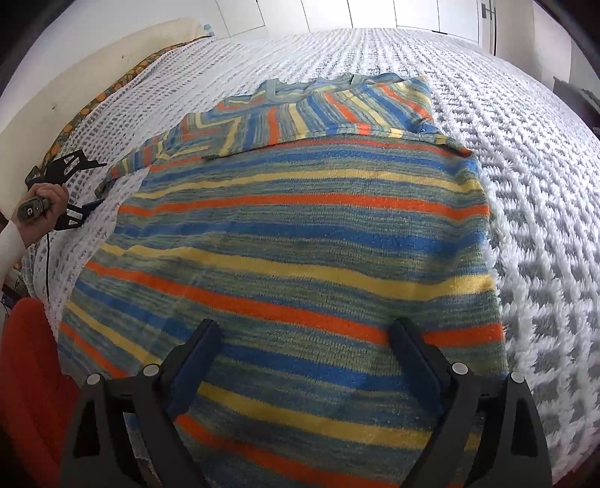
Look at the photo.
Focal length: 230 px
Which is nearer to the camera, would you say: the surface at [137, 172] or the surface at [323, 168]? The surface at [323, 168]
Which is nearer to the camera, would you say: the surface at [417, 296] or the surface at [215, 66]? The surface at [417, 296]
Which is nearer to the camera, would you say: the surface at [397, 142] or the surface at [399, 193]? The surface at [399, 193]
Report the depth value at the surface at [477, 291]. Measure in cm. About 11.0 centimetres
